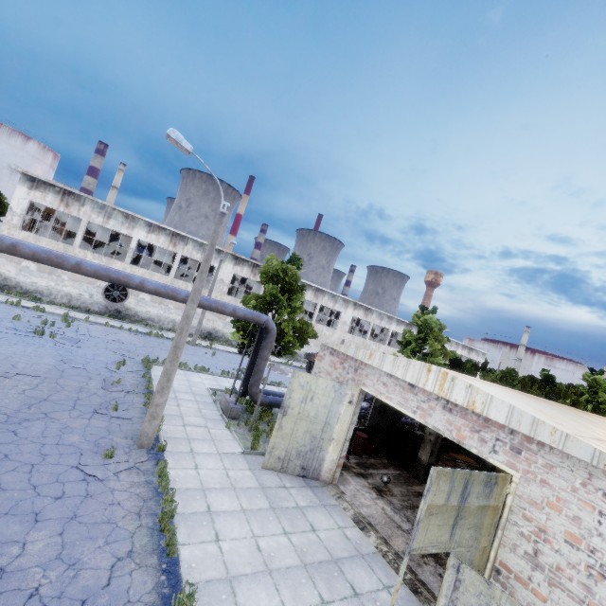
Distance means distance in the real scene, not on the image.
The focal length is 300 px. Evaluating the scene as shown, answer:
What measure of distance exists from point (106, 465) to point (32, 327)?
50.1 ft

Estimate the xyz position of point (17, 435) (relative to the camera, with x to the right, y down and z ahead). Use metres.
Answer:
(-8.47, 3.92, 8.99)

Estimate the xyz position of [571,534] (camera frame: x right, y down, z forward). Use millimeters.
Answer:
(5357, 4620, 6047)

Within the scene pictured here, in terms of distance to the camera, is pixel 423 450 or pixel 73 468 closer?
pixel 73 468

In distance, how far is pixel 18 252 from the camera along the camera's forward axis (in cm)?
1054

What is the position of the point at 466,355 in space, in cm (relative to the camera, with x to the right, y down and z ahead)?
(3066, 986, 5688)

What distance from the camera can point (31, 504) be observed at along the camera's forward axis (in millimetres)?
6910

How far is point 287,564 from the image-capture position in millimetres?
7527

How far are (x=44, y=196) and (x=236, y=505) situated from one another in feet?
97.2

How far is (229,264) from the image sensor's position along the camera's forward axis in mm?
33531

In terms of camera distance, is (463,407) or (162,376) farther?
(162,376)

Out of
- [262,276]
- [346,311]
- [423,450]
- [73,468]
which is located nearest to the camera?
[73,468]

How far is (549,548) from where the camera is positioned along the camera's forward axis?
6.25 metres

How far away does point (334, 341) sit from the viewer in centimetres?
4175

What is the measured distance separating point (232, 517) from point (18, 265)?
94.5 feet

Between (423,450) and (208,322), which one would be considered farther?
(208,322)

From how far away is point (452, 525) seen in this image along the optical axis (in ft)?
21.0

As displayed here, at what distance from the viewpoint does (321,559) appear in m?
8.05

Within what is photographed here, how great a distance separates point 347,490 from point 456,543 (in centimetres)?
578

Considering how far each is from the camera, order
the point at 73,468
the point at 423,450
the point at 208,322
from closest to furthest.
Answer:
1. the point at 73,468
2. the point at 423,450
3. the point at 208,322

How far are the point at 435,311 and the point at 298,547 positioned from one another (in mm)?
20961

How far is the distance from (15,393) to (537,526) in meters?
16.3

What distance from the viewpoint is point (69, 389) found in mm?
12695
